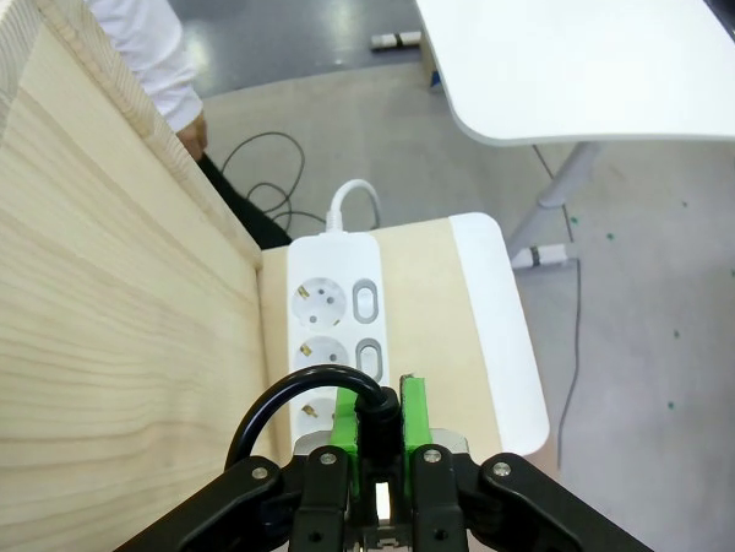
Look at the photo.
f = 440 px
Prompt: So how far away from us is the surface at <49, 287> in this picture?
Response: 4 inches

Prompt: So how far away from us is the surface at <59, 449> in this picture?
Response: 3 inches

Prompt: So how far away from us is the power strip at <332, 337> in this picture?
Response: 12 inches

